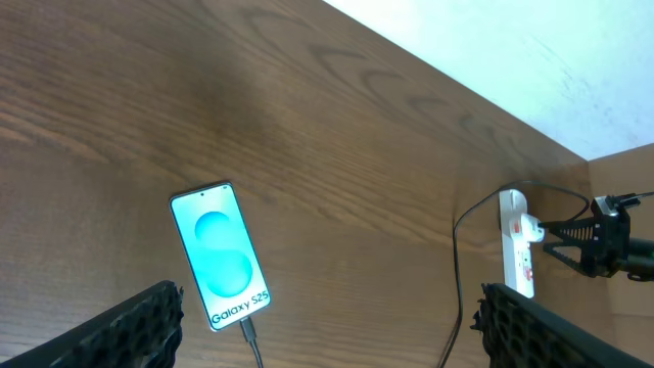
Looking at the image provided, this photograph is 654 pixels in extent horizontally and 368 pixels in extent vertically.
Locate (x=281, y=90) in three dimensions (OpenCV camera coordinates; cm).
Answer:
(-6.6, -12.9, 45.5)

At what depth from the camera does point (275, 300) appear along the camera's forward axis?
384mm

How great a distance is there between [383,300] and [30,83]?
46.6 centimetres

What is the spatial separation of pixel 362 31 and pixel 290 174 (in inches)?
11.97

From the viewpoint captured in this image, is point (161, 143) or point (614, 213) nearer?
point (161, 143)

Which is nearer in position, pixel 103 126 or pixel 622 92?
pixel 103 126

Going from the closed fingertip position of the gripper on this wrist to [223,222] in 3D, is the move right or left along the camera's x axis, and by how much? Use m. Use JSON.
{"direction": "left", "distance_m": 0.116}

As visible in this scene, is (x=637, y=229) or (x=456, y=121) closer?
(x=456, y=121)

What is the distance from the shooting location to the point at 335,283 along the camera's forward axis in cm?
43.0

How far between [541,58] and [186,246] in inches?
26.38

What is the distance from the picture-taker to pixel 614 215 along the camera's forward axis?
536 millimetres

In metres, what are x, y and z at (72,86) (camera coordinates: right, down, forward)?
(-0.256, -0.097, 0.326)

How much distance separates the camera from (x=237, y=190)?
1.281 ft

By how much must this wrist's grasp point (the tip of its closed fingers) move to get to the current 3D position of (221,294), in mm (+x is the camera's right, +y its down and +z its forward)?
(-113, 82, 253)

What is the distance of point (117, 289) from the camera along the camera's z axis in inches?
12.10

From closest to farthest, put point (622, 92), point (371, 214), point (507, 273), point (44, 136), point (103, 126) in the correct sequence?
point (44, 136)
point (103, 126)
point (371, 214)
point (507, 273)
point (622, 92)

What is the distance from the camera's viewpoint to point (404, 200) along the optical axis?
1.735 feet

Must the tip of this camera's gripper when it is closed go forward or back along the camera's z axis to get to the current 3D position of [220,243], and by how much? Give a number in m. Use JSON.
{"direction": "forward", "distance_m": 0.264}

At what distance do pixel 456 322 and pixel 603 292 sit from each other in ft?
1.85

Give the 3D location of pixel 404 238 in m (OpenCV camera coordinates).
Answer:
(0.114, 0.083, 0.510)

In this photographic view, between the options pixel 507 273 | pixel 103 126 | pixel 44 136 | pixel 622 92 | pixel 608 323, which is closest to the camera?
pixel 44 136

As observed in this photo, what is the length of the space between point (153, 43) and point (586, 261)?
73.8 centimetres

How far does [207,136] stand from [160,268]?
0.15 metres

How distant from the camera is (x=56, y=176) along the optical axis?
0.30 meters

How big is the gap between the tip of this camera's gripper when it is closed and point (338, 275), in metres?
0.35

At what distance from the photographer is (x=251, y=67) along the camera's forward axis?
0.44 metres

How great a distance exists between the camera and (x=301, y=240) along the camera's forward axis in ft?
1.38
